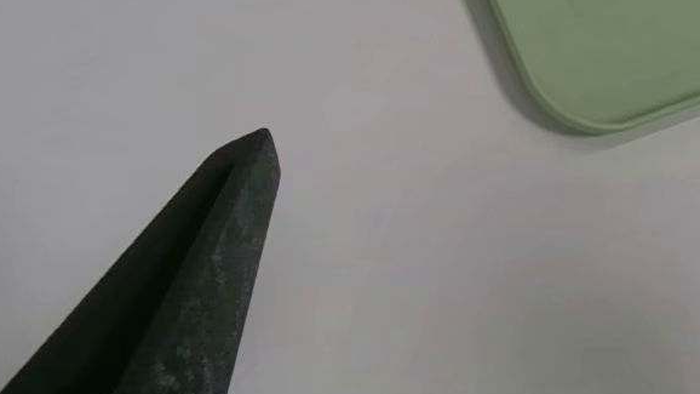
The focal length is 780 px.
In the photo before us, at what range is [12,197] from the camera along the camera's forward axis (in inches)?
11.57

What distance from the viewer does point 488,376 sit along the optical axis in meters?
0.28

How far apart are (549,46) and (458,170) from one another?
0.07 metres

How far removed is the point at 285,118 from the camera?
0.30m

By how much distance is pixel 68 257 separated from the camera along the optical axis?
11.41 inches

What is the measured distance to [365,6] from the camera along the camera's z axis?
315mm

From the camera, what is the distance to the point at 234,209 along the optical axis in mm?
107

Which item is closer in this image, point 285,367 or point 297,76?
point 285,367

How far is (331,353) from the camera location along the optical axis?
0.934ft

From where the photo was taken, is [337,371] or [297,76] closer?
[337,371]

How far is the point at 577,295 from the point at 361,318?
8.2 centimetres

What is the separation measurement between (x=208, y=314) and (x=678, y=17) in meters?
0.29

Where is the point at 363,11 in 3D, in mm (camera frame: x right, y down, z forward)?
(7, -74, 315)

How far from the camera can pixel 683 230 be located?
29.9cm

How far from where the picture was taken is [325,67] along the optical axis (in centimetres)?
30.9

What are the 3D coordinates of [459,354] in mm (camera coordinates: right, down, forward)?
(41, 58, 286)

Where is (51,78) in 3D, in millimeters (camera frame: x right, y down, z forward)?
(-104, -43, 304)

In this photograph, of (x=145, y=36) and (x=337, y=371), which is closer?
(x=337, y=371)

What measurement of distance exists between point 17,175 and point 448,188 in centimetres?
15.1

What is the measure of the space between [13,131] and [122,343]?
23.4cm
